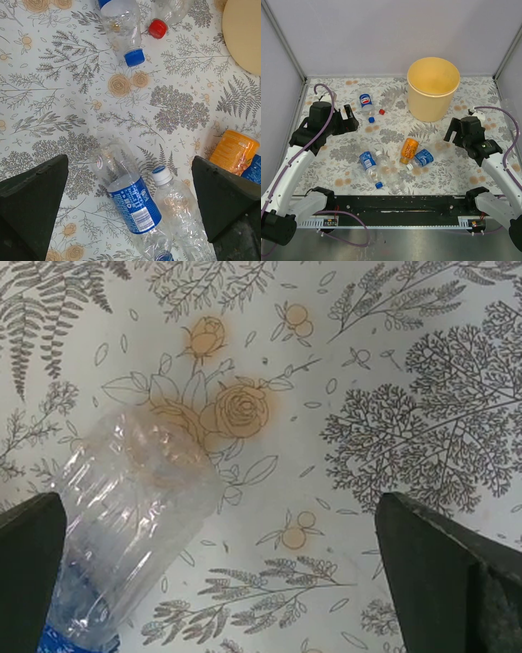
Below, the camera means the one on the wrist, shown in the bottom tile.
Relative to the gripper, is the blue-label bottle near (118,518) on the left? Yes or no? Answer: Yes.
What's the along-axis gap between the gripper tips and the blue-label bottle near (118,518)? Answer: 2.9 inches.
